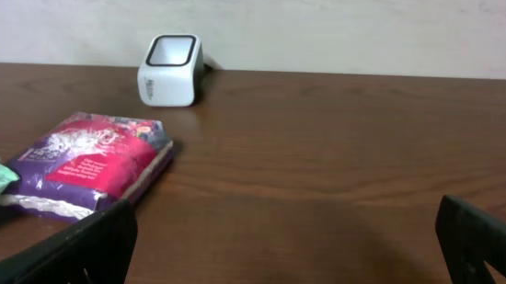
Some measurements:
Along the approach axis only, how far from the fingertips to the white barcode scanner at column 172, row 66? 14.8 in
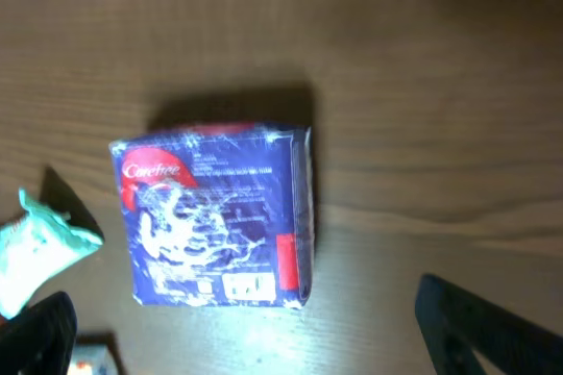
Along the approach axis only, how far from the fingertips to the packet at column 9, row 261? 6.6 in
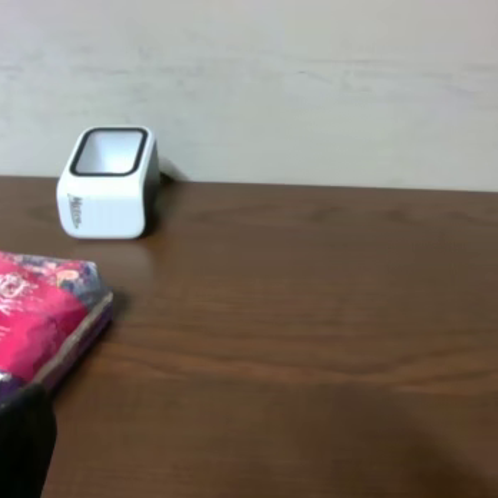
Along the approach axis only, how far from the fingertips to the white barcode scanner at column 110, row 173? 15.1 in
